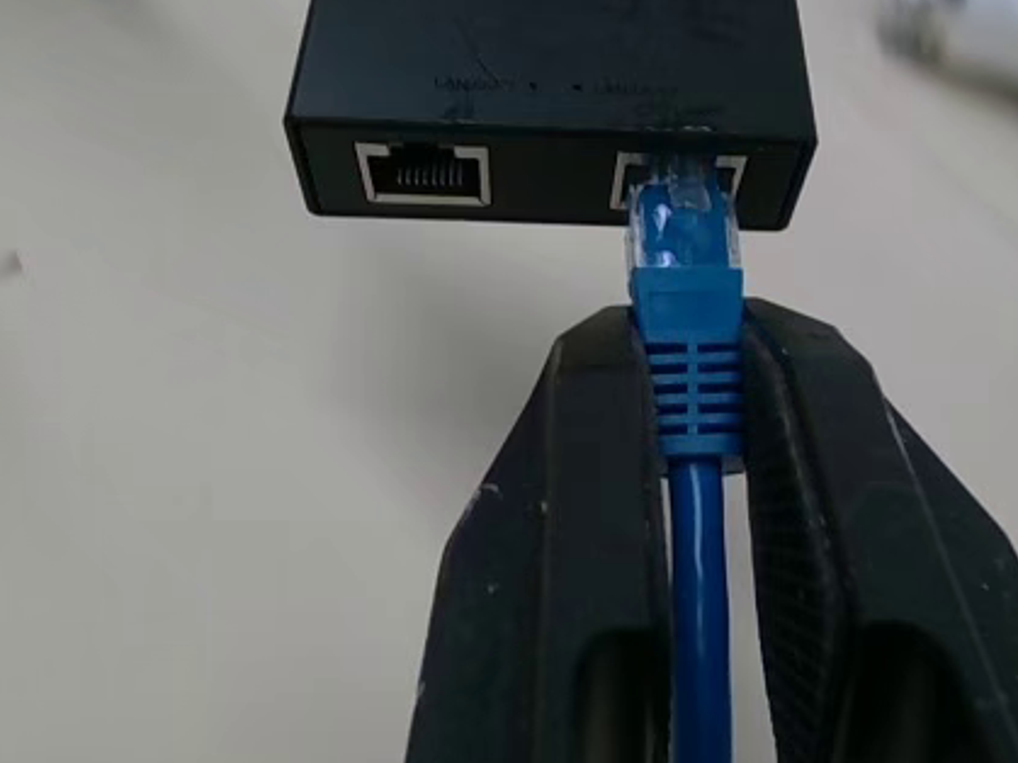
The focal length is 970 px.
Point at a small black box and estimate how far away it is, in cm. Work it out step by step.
Pixel: (533, 27)
Opposite edges: (307, 30), (800, 47)
Size in pixels = √((800 - 307)² + (47 - 30)²) = 493 px
Real size ≈ 5.6 cm
Depth = focal length × real size / size in pixels = 970 × 5.6 / 493 = 11.0 cm
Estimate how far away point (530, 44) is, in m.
0.108
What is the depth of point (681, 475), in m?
0.087
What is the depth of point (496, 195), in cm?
10.9
